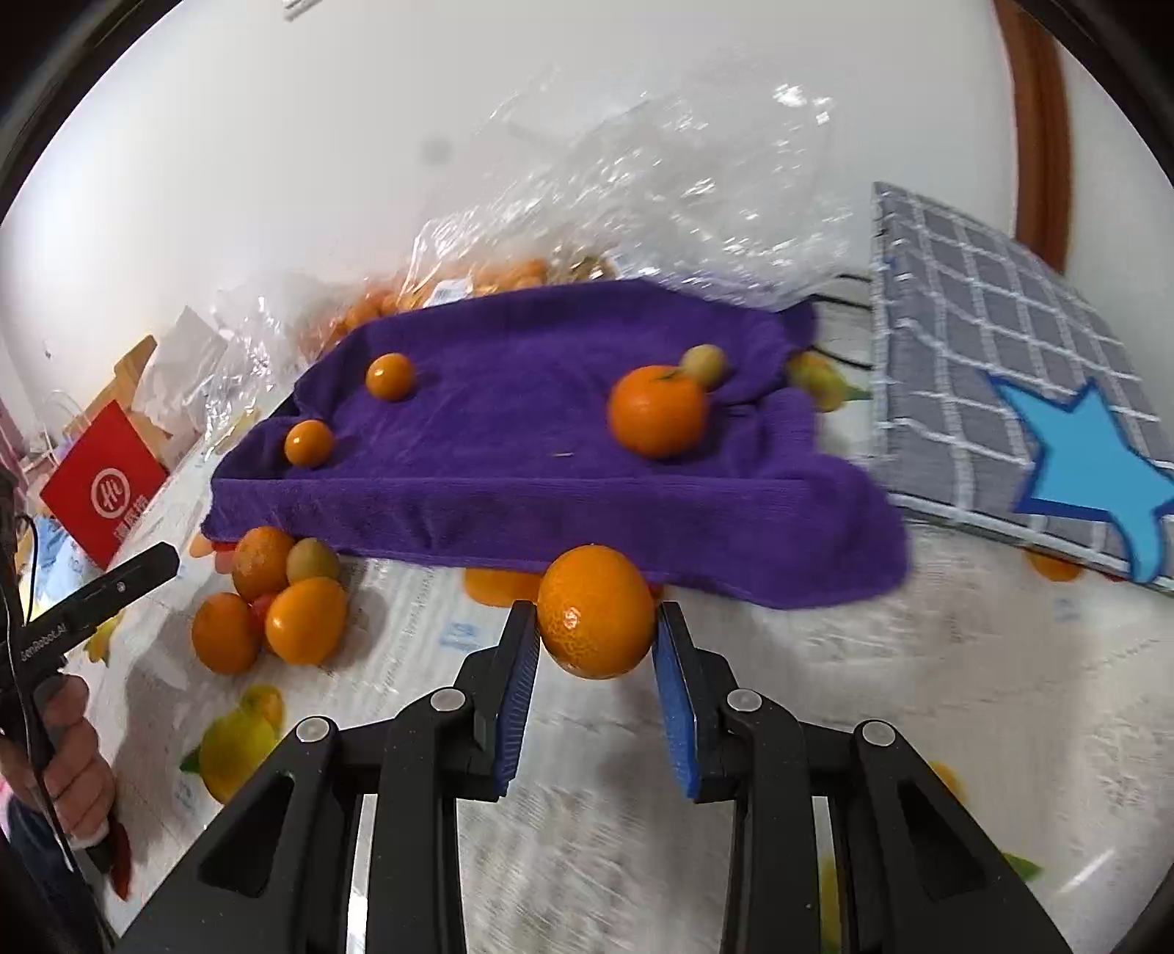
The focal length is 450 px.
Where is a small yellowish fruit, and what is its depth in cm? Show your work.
Position in the image: (705, 365)
Edge pixels: (688, 350), (723, 378)
Apparent span = √((723 − 688)² + (378 − 350)²) = 45 px
True span ≈ 2.3 cm
Depth = focal length × true span / apparent span = 450 × 2.3 / 45 = 23.0 cm
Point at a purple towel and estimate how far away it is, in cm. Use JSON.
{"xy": [514, 441], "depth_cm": 22.8}
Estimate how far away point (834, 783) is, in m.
0.062
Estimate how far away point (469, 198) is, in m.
0.368
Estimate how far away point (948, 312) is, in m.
0.199
